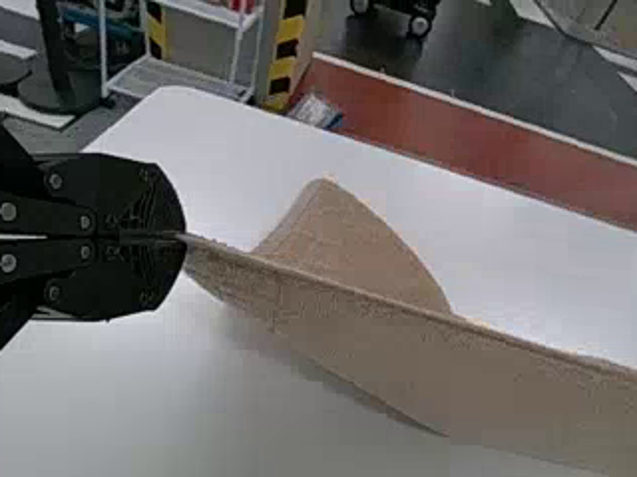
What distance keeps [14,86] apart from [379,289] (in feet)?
6.63

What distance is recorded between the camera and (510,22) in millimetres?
5195

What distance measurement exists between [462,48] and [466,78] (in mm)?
758

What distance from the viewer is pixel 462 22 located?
4.60m

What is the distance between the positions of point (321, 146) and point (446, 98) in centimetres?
268.1

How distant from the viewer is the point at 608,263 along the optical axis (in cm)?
49.9

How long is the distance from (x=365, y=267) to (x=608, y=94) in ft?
15.47

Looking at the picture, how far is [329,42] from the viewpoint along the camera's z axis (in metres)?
3.15

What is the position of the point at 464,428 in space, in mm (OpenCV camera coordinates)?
(100, 131, 292)

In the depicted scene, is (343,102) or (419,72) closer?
(343,102)

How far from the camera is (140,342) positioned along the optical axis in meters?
0.29

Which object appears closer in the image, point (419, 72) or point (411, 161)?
point (411, 161)

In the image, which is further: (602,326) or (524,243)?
(524,243)

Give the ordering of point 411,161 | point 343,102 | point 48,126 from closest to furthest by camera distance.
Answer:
point 411,161
point 48,126
point 343,102

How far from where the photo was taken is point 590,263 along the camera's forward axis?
0.49 m

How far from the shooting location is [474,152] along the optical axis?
245.3 centimetres

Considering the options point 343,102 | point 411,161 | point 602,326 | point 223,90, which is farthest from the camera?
point 343,102

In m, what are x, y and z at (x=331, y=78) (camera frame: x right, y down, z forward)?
(0.082, -1.001, 2.682)

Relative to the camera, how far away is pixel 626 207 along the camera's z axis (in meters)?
2.43

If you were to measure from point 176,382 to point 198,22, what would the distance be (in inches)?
80.92

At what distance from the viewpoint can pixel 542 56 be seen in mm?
4383

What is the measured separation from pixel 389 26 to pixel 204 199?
155.59 inches

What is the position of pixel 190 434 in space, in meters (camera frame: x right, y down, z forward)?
(-0.077, 0.118, 0.261)
